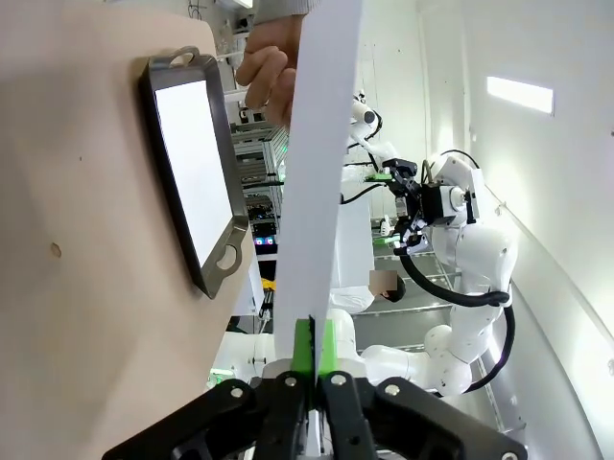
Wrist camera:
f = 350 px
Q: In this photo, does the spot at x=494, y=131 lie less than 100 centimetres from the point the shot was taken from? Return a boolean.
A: false
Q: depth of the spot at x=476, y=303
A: about 58.3 centimetres
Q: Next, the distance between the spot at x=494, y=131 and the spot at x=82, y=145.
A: about 371.2 centimetres
